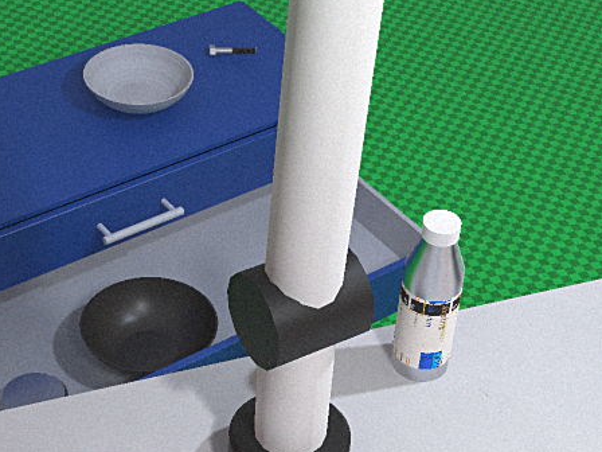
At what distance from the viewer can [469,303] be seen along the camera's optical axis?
2.420m

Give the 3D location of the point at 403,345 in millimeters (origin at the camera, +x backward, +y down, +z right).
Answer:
(-1154, 98, 85)

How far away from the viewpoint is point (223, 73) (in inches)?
79.74

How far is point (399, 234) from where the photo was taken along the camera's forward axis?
6.597 ft

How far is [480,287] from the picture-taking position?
2455 millimetres

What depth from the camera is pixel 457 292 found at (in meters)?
1.118

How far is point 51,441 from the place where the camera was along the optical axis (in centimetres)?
109.5

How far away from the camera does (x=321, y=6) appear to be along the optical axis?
796 millimetres

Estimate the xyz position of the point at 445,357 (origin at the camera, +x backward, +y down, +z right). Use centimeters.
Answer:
(-116.3, 10.9, 12.1)

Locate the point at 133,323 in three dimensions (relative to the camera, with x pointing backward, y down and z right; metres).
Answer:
(-1.880, 0.131, -0.225)

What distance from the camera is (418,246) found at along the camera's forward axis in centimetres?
110.6

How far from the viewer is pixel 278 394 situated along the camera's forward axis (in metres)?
1.012

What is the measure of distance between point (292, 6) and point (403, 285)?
368mm
